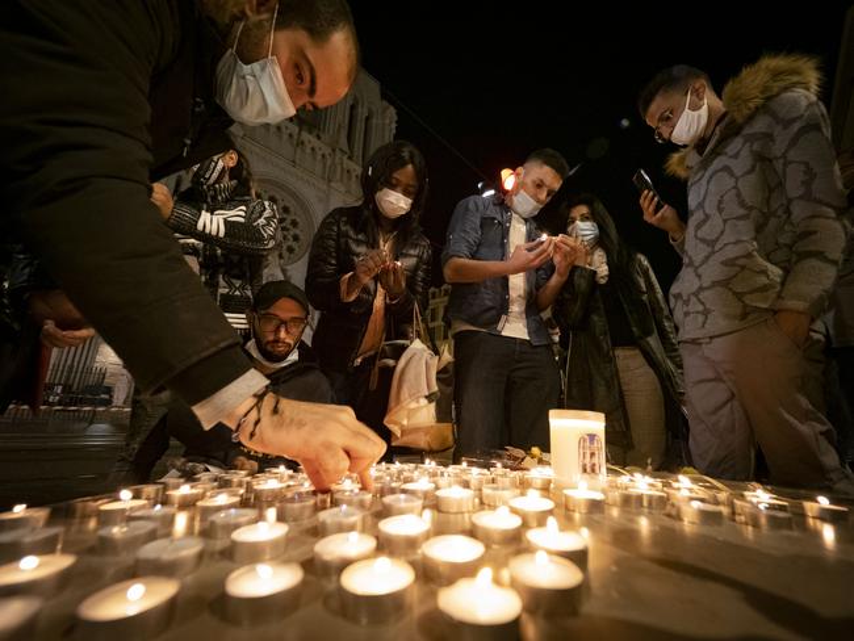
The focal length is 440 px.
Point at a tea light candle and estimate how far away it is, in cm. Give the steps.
Location: (481, 608)
Endpoints: (438, 594), (518, 620)
Apparent size = √((518 − 438)² + (620 − 594)²) = 84 px
Physical size ≈ 3.9 cm
Distance from the camera = focal length × physical size ÷ apparent size = 440 × 3.9 ÷ 84 = 20.4 cm
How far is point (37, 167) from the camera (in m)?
0.25
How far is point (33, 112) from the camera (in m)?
0.25
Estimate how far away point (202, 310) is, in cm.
26.6
